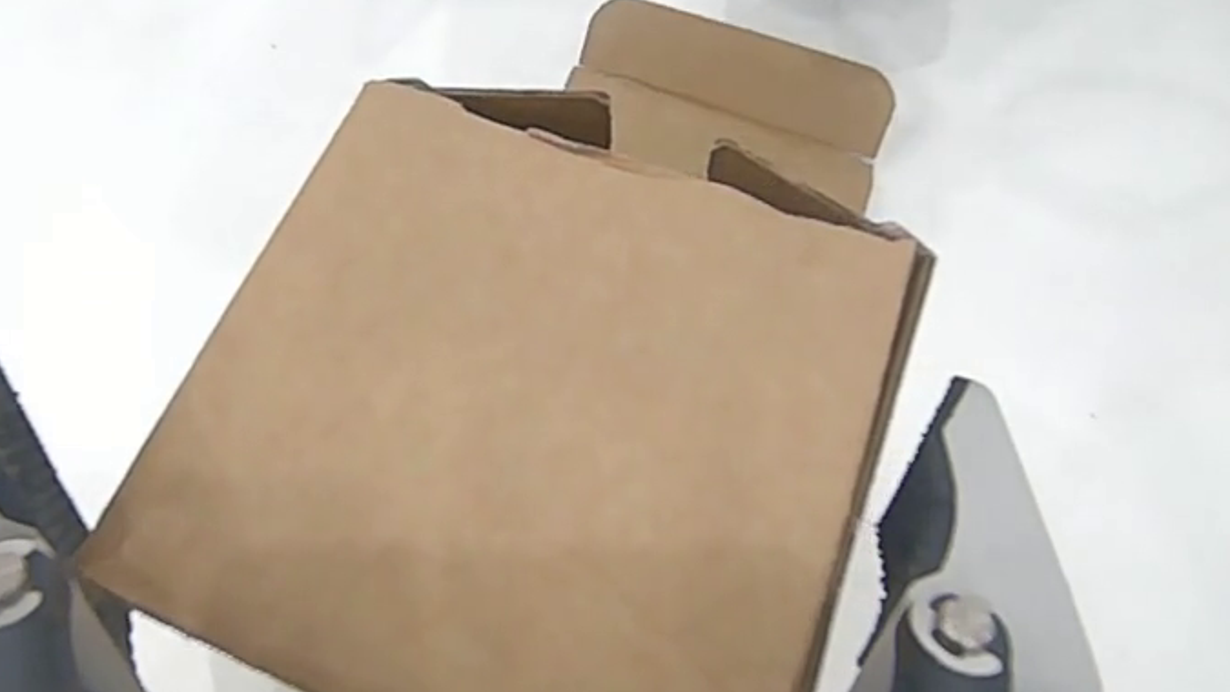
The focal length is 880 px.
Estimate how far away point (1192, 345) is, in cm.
18.6
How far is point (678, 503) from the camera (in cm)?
9.5
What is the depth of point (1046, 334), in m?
0.190
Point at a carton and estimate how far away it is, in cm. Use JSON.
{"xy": [514, 459], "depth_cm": 9.8}
